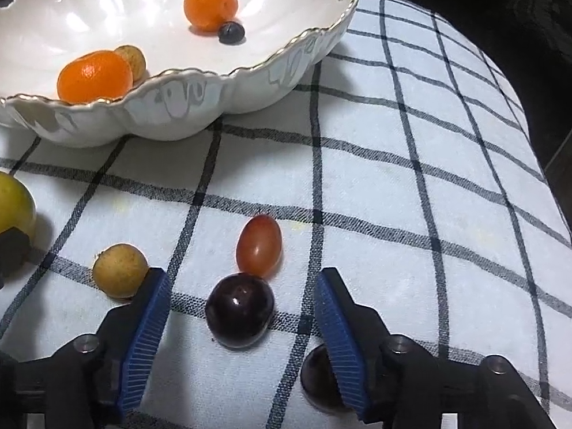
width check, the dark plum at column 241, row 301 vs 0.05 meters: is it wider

No.

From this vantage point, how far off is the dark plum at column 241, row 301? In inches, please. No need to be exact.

The camera is 5 inches from the dark plum at column 241, row 301.

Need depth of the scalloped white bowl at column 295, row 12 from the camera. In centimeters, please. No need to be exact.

Somewhere near 26 centimeters.

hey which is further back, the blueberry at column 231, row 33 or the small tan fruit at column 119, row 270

The blueberry is deeper.

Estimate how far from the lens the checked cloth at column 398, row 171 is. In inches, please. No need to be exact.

7 inches from the camera.

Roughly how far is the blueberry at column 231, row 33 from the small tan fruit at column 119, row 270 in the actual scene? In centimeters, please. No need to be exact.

They're about 20 centimeters apart.

